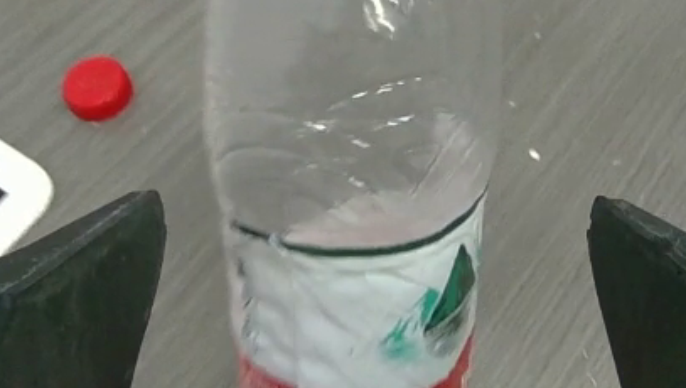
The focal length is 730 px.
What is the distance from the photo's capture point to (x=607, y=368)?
0.288m

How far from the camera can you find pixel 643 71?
1.140ft

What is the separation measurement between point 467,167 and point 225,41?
5.1 centimetres

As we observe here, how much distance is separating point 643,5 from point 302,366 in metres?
0.303

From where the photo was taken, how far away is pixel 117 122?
0.355 metres

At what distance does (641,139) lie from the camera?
0.331m

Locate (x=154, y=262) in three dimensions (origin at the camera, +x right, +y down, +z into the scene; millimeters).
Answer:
(-38, 13, 151)

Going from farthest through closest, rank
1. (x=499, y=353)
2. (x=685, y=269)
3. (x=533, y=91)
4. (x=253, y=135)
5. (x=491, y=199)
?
(x=533, y=91) > (x=491, y=199) > (x=499, y=353) > (x=253, y=135) > (x=685, y=269)

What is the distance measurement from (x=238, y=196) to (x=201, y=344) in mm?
183

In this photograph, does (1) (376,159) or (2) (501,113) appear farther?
(2) (501,113)

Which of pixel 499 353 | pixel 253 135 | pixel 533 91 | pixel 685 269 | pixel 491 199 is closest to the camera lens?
pixel 685 269

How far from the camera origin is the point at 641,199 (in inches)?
12.54

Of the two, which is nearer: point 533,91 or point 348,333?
point 348,333

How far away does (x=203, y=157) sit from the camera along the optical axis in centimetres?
34.3

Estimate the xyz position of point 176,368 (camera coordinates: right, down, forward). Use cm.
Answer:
(-6.6, 6.9, 30.2)

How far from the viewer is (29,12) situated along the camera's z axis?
39.1 centimetres

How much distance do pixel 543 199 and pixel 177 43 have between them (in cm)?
19.9

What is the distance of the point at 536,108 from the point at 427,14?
233mm

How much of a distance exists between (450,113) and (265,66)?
3.5 cm

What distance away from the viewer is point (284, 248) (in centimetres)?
13.7

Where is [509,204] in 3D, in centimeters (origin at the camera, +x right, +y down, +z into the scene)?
(7.4, 0.5, 32.2)

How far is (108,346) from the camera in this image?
0.417 feet

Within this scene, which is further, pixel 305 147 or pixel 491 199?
pixel 491 199
